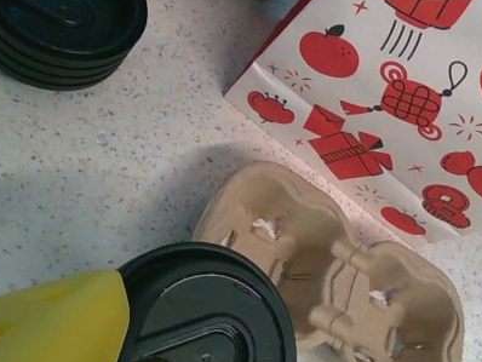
Query: Say left or right: where is the gripper relative to the black lid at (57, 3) in the picture?
Result: Right.
Query: do the fingertips overshoot the black lid when the gripper goes 6 in forward? Answer yes or no.
Result: No.
